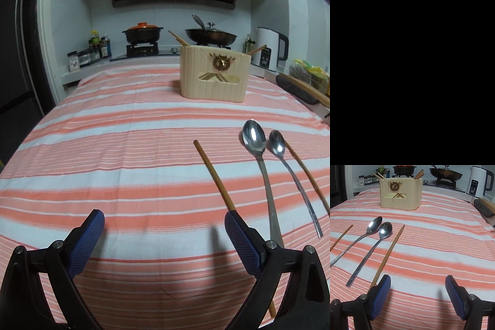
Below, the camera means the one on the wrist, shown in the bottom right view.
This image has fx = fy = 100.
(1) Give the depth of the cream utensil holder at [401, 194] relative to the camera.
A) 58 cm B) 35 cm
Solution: B)
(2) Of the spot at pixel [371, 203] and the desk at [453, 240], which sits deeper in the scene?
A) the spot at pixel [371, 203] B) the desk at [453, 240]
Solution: A)
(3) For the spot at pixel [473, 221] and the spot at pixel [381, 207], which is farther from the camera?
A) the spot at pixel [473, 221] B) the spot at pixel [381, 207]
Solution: B)
